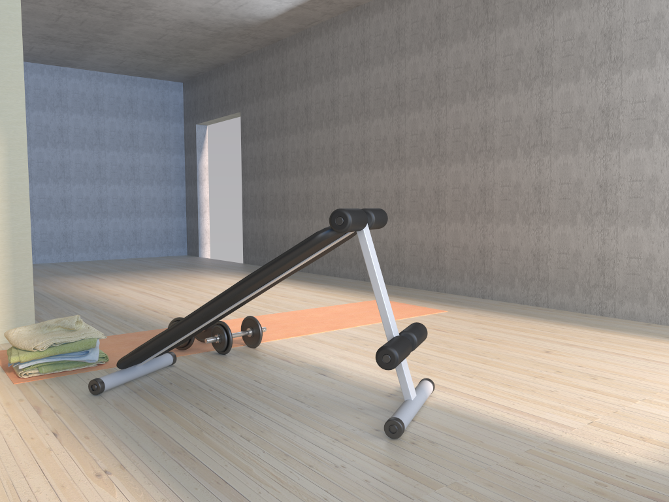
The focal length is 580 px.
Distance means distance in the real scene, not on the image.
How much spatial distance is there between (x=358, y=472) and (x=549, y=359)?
1.56 meters

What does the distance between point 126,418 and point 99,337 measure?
82cm

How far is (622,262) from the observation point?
12.6 ft

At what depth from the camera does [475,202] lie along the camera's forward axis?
4.78m

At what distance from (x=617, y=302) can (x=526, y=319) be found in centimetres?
62

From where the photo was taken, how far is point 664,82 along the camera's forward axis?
3579 millimetres

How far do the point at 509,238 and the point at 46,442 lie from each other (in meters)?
3.58

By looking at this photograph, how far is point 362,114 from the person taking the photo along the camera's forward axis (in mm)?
5846

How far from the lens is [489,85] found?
4614 mm

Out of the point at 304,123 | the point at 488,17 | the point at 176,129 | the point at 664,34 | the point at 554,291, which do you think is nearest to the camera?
the point at 664,34

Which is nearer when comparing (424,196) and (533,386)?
(533,386)

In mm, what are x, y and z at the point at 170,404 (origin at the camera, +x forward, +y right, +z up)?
(2234, -631, -591)

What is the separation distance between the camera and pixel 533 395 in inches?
90.8

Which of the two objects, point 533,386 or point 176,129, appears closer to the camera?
point 533,386

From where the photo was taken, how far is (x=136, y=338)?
3.35 meters

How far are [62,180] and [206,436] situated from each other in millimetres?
7414

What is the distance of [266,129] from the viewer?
24.0ft

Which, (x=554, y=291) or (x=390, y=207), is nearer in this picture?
(x=554, y=291)

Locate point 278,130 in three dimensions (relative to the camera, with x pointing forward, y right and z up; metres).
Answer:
(7.10, -0.68, 1.48)

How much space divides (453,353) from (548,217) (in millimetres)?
1765

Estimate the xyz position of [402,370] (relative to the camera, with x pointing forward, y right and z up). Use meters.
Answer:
(2.08, 0.24, -0.43)

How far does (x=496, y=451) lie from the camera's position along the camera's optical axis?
5.84 feet

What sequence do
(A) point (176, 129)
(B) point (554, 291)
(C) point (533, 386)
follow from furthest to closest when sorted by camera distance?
1. (A) point (176, 129)
2. (B) point (554, 291)
3. (C) point (533, 386)
